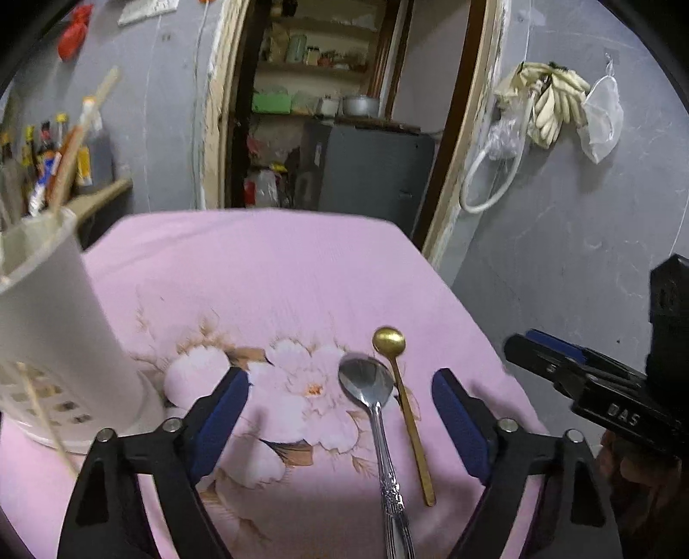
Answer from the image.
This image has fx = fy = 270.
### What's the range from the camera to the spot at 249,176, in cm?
The distance between the lens and the spot at 249,176 is 141.7 cm.

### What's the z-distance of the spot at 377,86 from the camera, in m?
The spot at 377,86 sits 1.359 m from the camera.

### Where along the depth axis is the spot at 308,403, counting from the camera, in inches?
In this image, the depth of the spot at 308,403 is roughly 6.3 in.

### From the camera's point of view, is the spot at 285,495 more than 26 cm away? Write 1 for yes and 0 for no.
0

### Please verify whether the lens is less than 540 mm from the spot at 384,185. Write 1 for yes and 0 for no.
0

